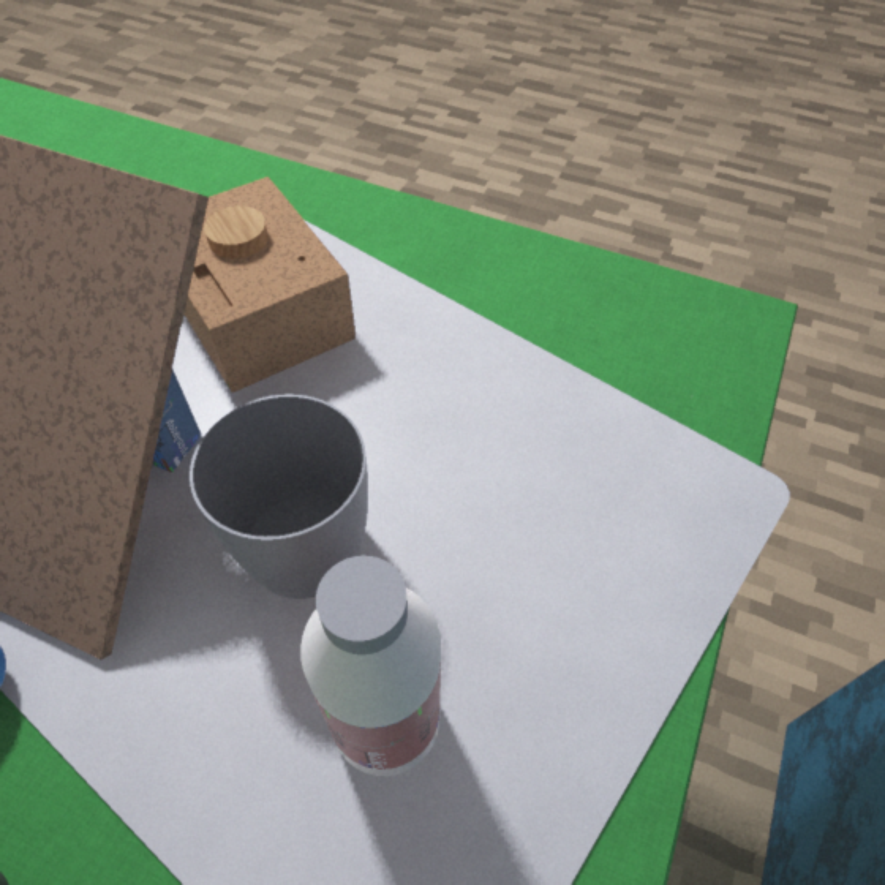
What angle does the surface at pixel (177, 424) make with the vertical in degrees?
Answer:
0
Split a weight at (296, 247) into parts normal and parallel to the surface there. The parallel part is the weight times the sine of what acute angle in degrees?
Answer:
0
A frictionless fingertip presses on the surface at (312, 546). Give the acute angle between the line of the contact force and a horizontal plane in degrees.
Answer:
2
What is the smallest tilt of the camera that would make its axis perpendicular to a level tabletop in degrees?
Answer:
36
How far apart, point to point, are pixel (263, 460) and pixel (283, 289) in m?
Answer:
0.117
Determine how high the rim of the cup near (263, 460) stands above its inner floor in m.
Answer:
0.082
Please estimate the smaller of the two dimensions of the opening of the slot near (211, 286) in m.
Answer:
0.010
